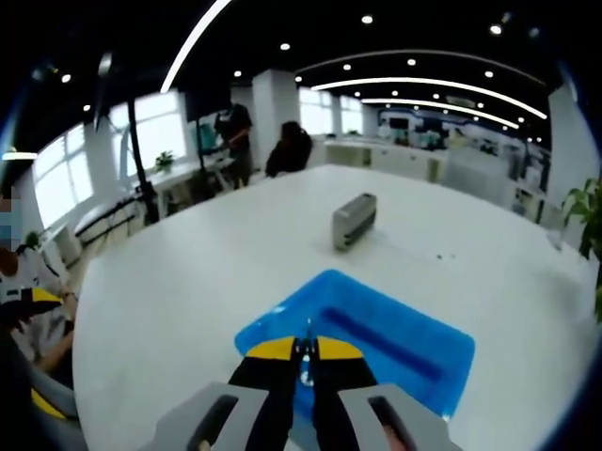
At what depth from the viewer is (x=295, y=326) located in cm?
18.9

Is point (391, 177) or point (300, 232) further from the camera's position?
point (391, 177)

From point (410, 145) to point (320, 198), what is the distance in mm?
4788

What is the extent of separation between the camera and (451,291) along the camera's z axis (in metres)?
0.22

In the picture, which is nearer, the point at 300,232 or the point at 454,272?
the point at 454,272

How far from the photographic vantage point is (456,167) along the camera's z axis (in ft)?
3.16

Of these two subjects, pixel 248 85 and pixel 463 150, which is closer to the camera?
pixel 463 150

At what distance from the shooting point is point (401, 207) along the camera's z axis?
0.48m

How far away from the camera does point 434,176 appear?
2161mm

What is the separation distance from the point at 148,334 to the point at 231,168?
2248 mm

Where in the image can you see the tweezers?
[307,367]

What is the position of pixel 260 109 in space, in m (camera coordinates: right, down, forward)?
(-0.863, -2.611, 3.304)

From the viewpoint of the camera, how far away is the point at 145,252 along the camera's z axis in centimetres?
36.4

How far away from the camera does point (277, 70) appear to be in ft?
9.05

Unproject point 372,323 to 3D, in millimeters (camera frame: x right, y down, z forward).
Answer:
(71, 86, 183)

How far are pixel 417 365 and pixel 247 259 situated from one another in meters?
0.29

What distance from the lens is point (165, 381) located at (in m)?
0.13

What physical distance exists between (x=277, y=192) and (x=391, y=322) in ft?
1.83
